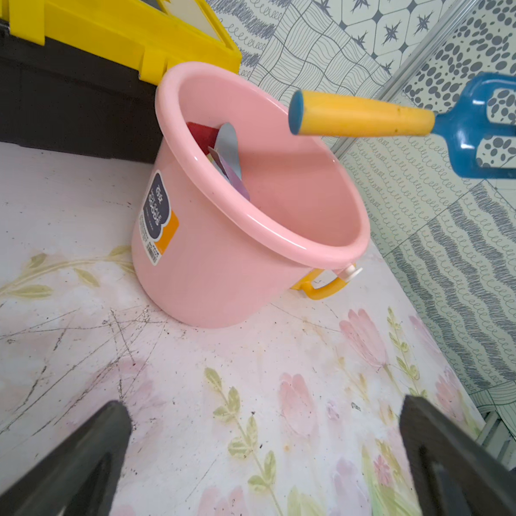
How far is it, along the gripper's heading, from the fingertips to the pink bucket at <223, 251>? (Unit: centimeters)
13.1cm
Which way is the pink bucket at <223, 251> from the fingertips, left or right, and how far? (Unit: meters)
left 0.031m
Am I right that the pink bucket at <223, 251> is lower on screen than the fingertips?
no
